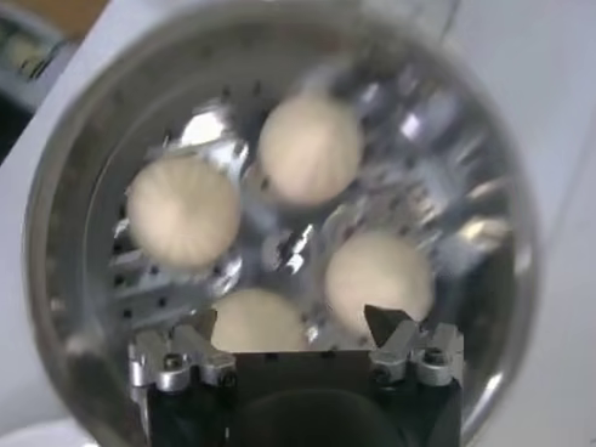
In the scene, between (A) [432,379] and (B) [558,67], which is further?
(B) [558,67]

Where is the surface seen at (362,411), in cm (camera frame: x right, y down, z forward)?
(2.0, 5.8, 12.4)

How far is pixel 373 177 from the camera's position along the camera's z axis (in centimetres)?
29.6

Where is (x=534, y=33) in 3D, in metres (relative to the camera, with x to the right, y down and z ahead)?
(0.307, -0.247, 0.533)

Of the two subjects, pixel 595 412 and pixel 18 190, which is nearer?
pixel 18 190

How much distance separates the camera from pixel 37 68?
3.236ft

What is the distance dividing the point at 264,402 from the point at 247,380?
0.70 inches

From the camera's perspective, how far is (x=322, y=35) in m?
0.267

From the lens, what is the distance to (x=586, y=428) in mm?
462

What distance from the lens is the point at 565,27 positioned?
1.781ft

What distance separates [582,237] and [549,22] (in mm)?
283

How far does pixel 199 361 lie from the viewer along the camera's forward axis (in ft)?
0.490

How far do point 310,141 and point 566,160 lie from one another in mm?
418

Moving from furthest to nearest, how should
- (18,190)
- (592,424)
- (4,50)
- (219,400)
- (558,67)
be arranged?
(4,50)
(558,67)
(592,424)
(18,190)
(219,400)

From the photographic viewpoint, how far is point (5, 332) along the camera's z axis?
375mm

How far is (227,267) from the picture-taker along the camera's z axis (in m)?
0.282

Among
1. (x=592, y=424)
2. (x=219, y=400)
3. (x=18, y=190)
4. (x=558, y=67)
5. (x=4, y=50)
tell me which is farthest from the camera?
(x=4, y=50)

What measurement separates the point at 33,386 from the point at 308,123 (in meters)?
0.362

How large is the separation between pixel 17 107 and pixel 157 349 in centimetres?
94.5

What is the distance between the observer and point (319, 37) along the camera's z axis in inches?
10.53

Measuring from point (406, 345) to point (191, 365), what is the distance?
0.085 m

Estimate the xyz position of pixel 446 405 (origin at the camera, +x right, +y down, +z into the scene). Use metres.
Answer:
(0.050, 0.061, 0.137)
